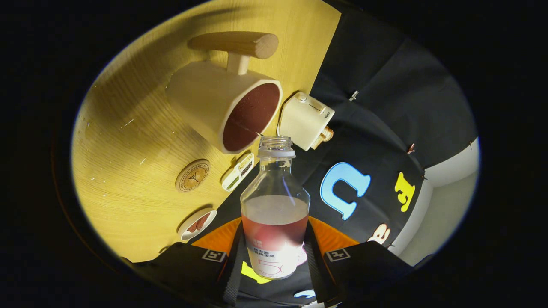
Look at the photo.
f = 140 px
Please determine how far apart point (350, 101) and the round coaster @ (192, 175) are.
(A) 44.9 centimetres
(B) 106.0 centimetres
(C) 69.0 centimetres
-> B
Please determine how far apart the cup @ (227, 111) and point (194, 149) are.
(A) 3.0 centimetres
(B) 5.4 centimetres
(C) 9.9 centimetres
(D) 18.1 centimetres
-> D
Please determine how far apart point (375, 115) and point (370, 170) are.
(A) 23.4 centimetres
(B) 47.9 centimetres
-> B
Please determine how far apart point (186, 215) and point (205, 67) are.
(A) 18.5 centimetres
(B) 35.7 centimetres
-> B
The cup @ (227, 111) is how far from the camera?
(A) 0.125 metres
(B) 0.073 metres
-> B
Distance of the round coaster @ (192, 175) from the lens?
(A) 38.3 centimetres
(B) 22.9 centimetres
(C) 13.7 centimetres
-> B
